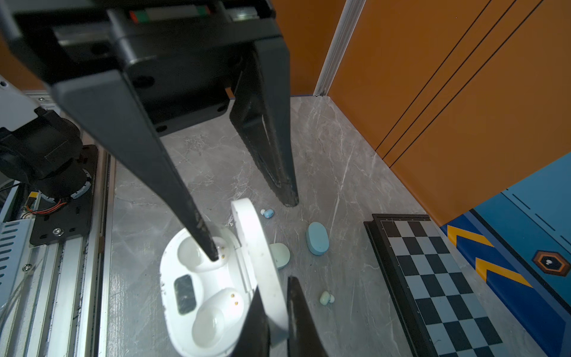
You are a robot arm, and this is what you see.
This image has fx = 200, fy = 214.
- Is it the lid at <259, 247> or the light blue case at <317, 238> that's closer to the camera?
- the lid
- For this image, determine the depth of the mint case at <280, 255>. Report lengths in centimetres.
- about 36.5 cm
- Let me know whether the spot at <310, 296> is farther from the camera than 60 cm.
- no
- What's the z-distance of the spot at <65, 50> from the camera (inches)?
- about 2.5 in
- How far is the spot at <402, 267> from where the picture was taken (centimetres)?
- about 40.1 cm
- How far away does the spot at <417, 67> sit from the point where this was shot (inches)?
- about 21.2 in
